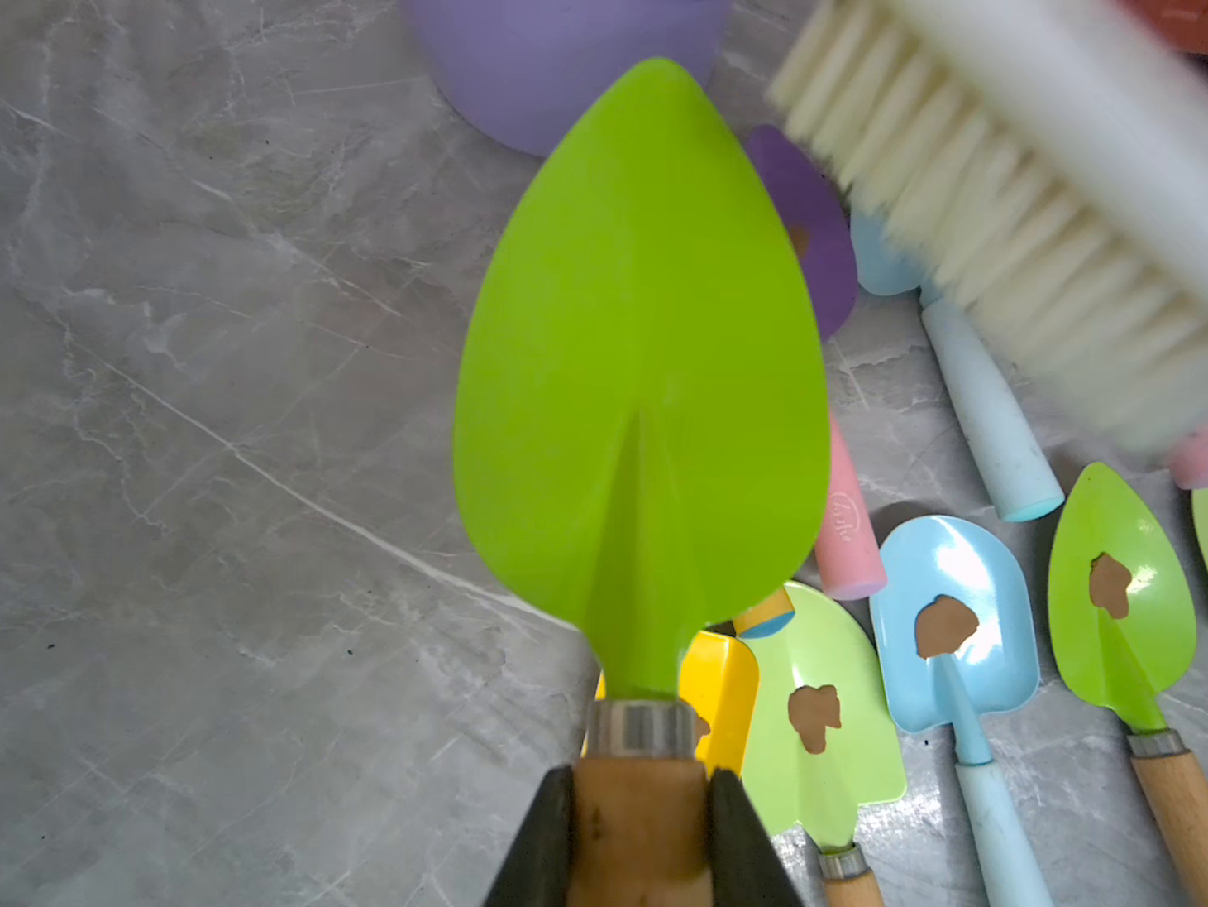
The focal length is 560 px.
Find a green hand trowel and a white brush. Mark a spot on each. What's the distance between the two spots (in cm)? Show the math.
Green hand trowel: at (642, 357), depth ≈ 10.1 cm
White brush: at (1149, 256), depth ≈ 6.7 cm
Offset in the image plane ≈ 6.1 cm
Depth offset = 10.1 − 6.7 = 3.4 cm
Total distance = √(offset in the image plane² + depth offset²) = √(6.1² + 3.4²) = 7.0 cm
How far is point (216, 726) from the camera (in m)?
0.245
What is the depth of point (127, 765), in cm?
24.2
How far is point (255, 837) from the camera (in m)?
0.239
